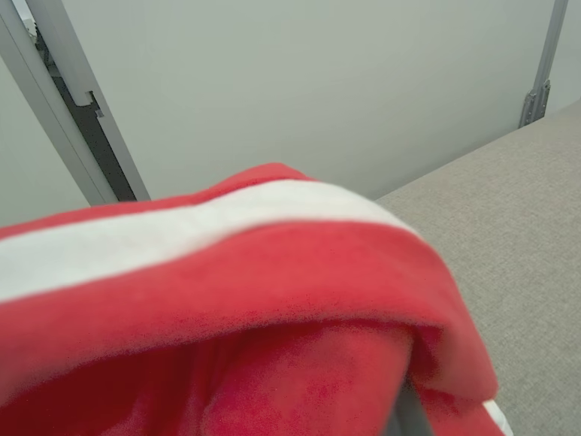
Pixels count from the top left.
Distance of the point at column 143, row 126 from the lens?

51.0 cm

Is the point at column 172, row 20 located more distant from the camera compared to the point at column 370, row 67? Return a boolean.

false

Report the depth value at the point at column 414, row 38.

64.8 cm

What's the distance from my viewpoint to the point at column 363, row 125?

70.3 cm

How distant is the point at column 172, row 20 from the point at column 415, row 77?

46.1 cm

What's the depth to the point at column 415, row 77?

70.2 cm

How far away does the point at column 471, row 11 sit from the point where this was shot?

67.9 cm

